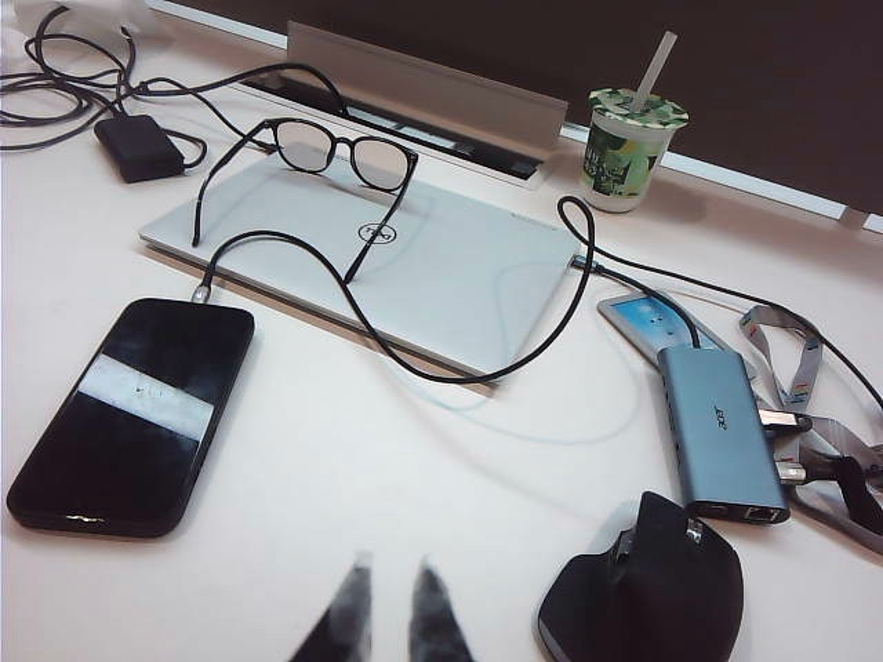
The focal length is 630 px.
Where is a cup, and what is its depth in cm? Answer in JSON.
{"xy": [627, 145], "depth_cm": 56.3}
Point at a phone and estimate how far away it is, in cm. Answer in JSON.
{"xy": [115, 462], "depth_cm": 31.8}
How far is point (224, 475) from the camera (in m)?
0.33
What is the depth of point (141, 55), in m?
0.78
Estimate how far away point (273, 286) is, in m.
0.44
